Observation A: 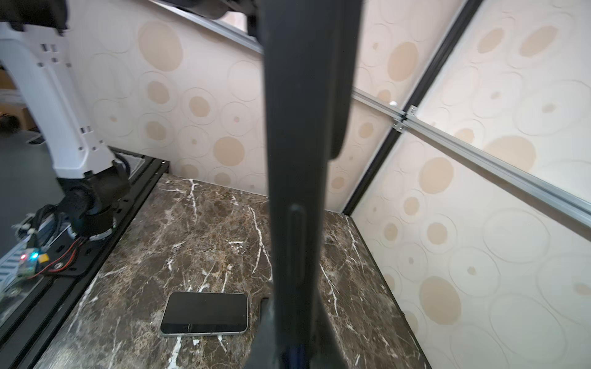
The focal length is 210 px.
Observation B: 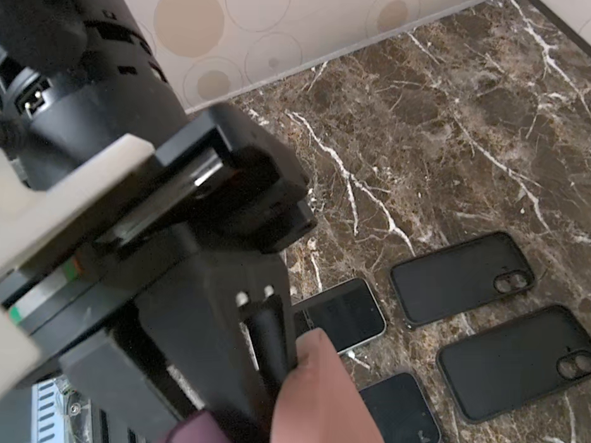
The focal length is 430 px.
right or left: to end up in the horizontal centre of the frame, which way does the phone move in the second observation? Left
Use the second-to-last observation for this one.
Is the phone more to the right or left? Left
